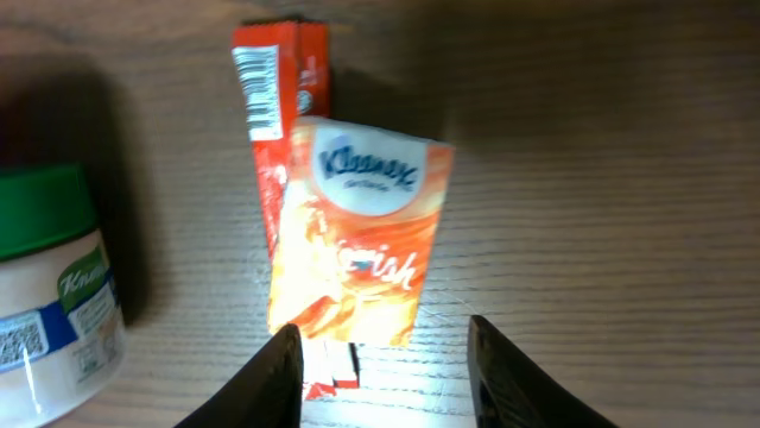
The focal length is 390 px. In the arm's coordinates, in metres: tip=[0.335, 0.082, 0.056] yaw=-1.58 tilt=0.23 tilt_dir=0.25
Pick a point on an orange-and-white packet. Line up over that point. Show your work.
Orange-and-white packet: at (365, 194)
Spot straight below the gripper: (381, 305)
Gap right in the image ≈ -0.004 m
Gap up in the image ≈ 0.036 m
Image right, in the arm's axes = (cos(yaw), sin(yaw)) = (cos(-1.58), sin(-1.58)) = (-0.009, -1.000)
Image up, in the arm's axes = (-sin(yaw), cos(yaw)) = (1.000, -0.009)
Move = gap right × image right + gap up × image up = -0.004 × (-0.009, -1.000) + 0.036 × (1.000, -0.009) = (0.036, 0.004) m
Goal = tip + move = (0.335, 0.082) + (0.036, 0.004) = (0.371, 0.086) m
Distance to move = √(0.036² + 0.004²) = 0.036 m
Lined up to begin with (within 0.02 m)? 0.036 ≥ 0.02, so no
